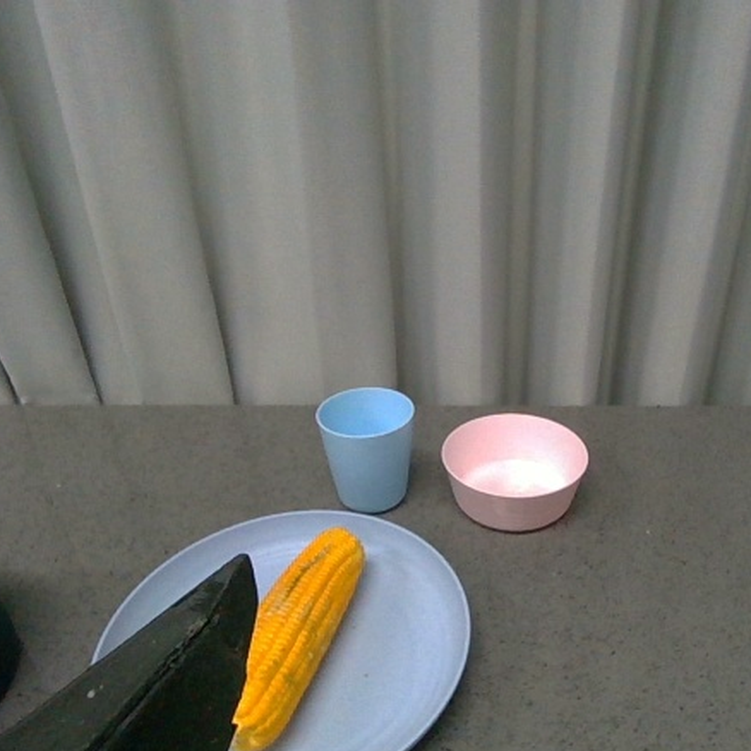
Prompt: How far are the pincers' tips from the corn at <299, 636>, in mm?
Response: Distance from the fingertips to the corn at <299, 636>: 326 mm.

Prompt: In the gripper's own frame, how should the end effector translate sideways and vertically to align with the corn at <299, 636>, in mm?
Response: Move 105 mm to the left and 234 mm down.

